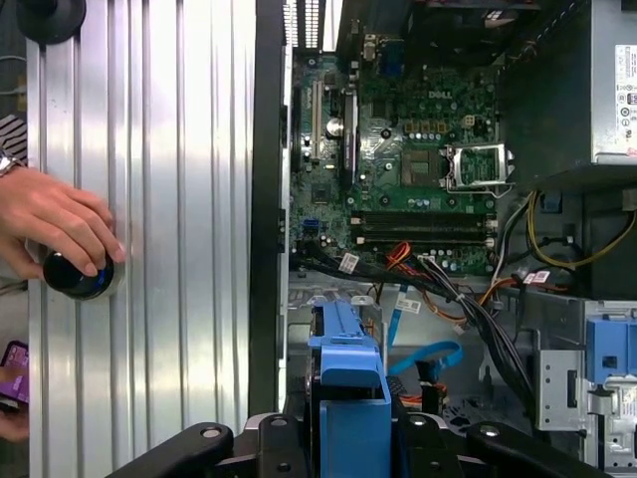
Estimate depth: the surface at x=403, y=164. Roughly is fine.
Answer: It's roughly 44 cm from the lens.
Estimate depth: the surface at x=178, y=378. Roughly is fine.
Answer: About 45 cm from the camera.
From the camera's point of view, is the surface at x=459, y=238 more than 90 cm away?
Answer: nope
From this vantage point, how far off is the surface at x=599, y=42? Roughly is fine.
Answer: Roughly 31 cm.
